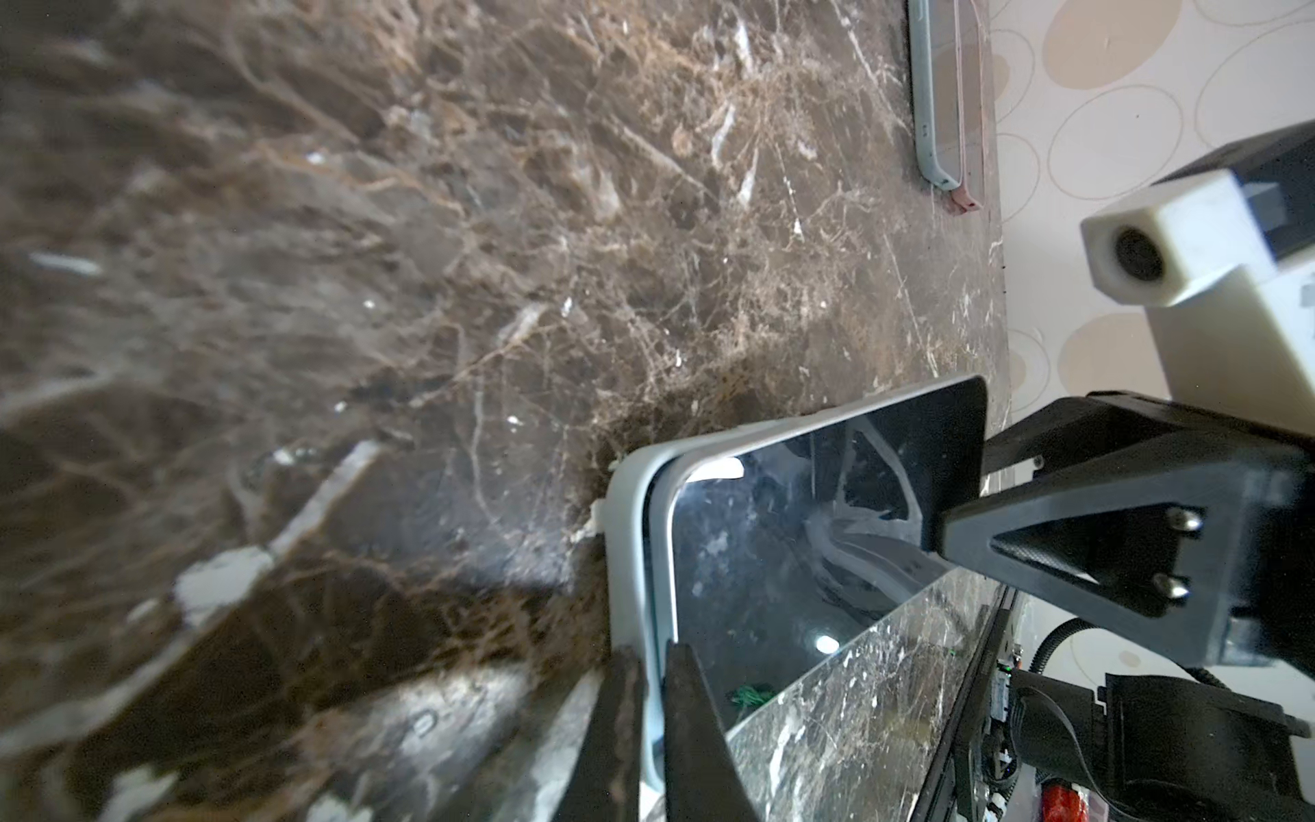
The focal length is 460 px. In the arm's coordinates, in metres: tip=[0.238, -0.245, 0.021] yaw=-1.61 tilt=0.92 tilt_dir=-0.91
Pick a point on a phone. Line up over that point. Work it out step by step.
Phone: pixel (942, 53)
Going straight down, the gripper lands at: (603, 656)
Error right in the image ≈ 0.262 m
Error up in the image ≈ 0.279 m
Image right, in the arm's axes = (cos(yaw), sin(yaw)) = (cos(-1.61), sin(-1.61)) = (-0.039, -0.999)
Image up, in the arm's axes = (-sin(yaw), cos(yaw)) = (0.999, -0.039)
Move = error right × image right + error up × image up = 0.262 × (-0.039, -0.999) + 0.279 × (0.999, -0.039) = (0.269, -0.273) m
Goal = tip + move = (0.238, -0.245) + (0.269, -0.273) = (0.507, -0.518) m
Distance to move = √(0.269² + (-0.273)²) = 0.383 m
Lined up before the move (within 0.02 m)? 0.383 ≥ 0.02, so no
